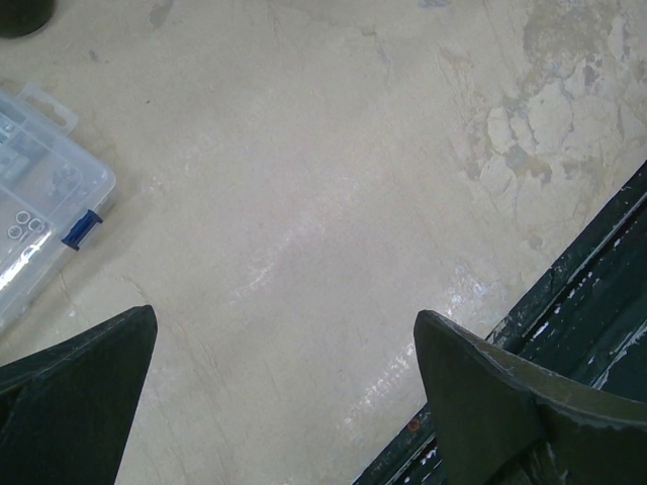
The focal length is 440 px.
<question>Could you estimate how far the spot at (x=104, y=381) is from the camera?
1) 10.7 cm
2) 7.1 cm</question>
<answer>1</answer>
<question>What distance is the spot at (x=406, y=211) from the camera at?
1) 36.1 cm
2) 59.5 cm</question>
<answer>1</answer>
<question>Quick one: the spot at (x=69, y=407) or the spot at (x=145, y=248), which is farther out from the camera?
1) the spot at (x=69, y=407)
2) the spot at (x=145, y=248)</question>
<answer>2</answer>
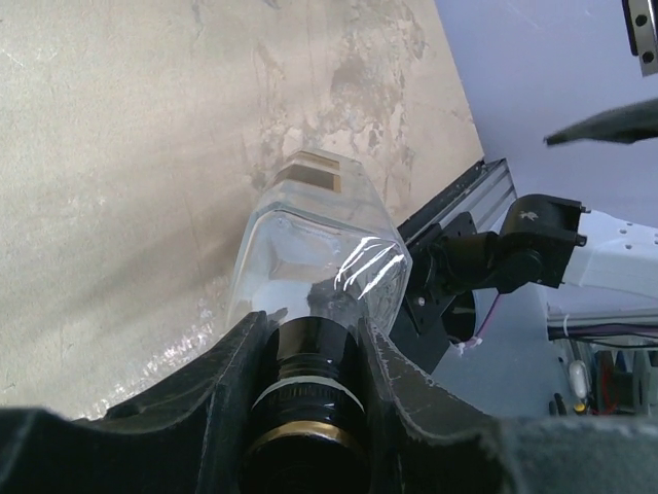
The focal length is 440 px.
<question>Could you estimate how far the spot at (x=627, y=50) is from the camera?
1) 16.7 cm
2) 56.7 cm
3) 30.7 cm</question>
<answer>2</answer>
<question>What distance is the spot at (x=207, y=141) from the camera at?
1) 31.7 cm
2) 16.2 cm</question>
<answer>1</answer>
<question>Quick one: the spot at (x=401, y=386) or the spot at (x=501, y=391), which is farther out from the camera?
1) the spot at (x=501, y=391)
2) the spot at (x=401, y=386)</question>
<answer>1</answer>
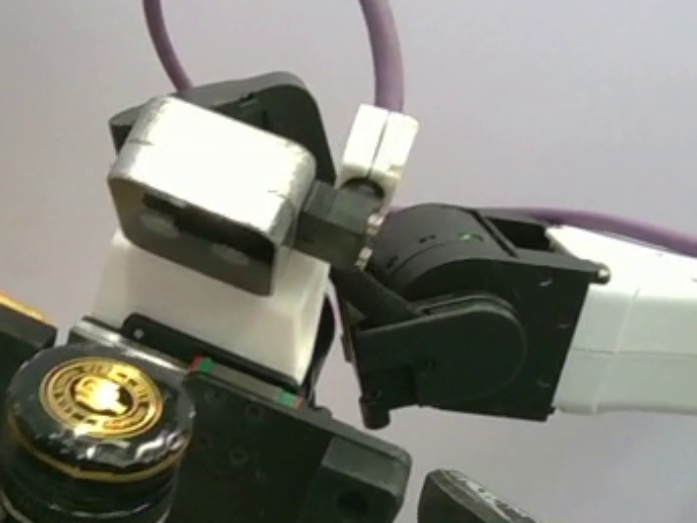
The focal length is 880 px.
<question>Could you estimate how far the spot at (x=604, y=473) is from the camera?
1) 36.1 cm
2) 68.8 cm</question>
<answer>2</answer>
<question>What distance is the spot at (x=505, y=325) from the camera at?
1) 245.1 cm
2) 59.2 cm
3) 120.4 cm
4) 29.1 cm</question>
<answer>4</answer>
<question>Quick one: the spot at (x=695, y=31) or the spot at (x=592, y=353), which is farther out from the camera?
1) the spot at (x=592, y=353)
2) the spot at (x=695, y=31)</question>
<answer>2</answer>
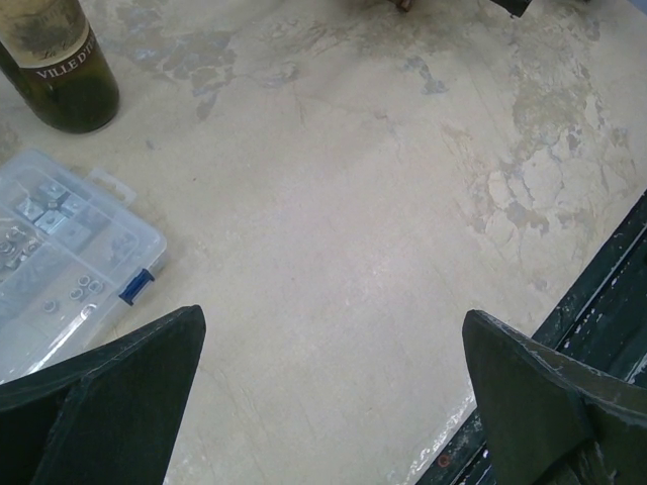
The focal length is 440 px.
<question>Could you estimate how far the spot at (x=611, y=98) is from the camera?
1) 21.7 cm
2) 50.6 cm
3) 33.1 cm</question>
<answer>2</answer>
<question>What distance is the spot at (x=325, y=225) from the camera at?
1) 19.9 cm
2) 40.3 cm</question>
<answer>2</answer>
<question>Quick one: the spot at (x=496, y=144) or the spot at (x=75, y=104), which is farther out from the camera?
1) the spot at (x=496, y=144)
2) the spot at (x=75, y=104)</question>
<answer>1</answer>
